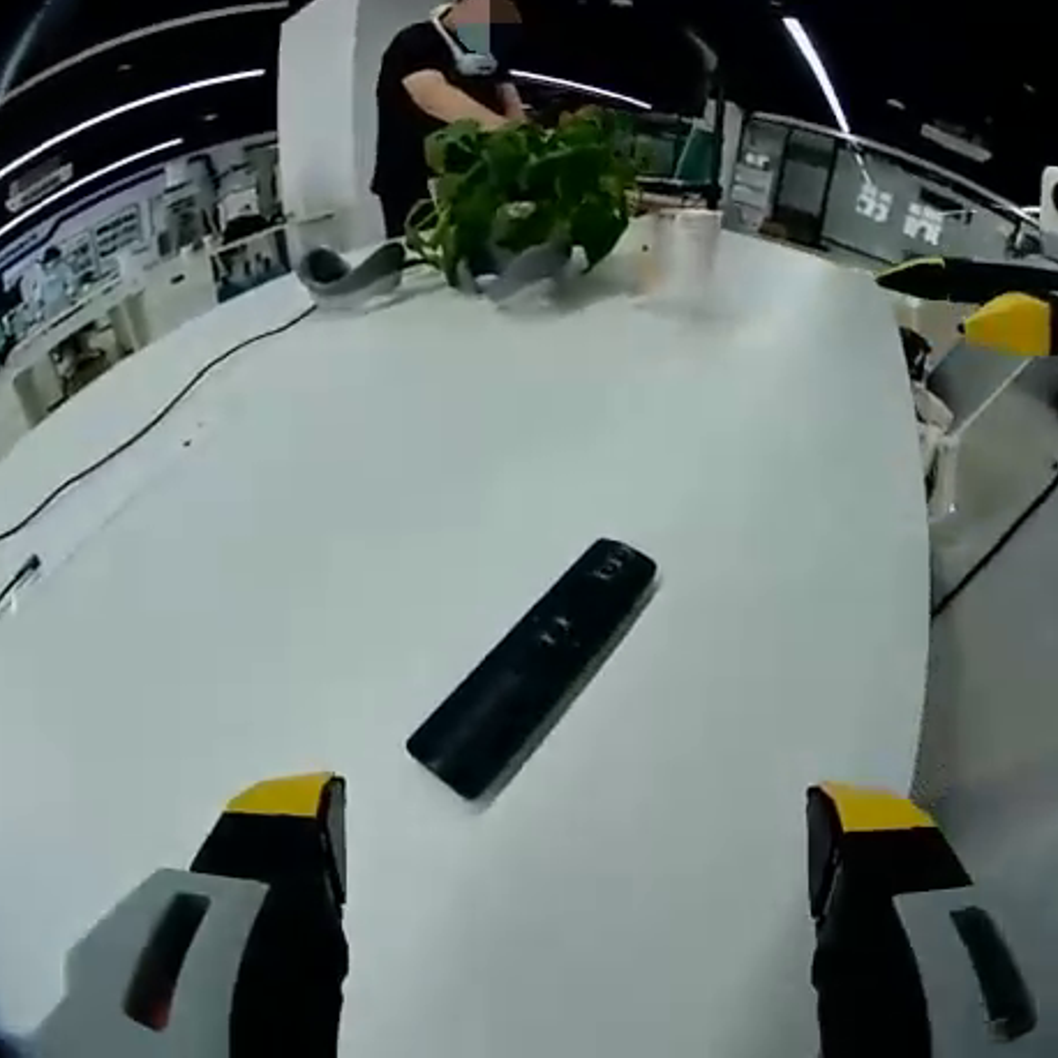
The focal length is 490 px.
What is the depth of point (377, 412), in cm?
37.0
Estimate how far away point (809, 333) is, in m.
0.589
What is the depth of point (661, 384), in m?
0.424
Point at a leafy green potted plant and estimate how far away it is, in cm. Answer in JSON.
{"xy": [525, 192], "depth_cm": 51.2}
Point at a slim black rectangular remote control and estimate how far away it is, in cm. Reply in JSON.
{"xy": [483, 724], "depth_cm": 18.8}
